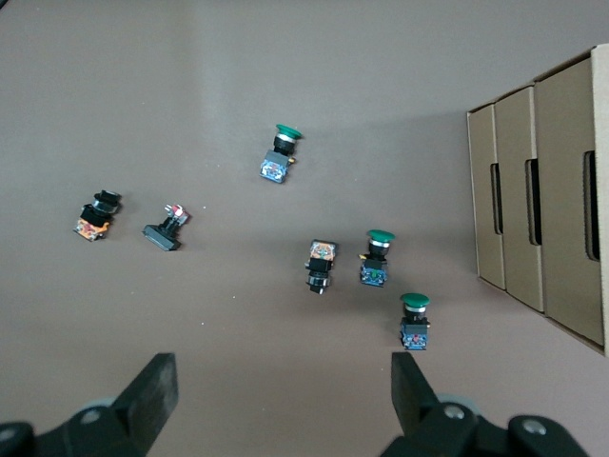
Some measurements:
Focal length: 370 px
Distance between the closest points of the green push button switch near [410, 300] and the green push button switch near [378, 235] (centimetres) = 8.7
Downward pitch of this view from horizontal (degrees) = 83
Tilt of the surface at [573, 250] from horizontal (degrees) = 88
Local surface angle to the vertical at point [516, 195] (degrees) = 0
